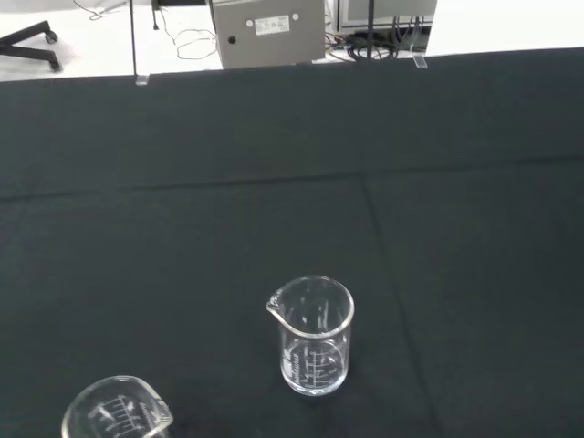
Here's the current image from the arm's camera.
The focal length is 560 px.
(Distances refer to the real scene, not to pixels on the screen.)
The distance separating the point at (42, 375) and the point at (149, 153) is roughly 37cm.
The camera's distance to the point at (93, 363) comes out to 55cm.
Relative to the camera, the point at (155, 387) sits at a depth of 53cm.
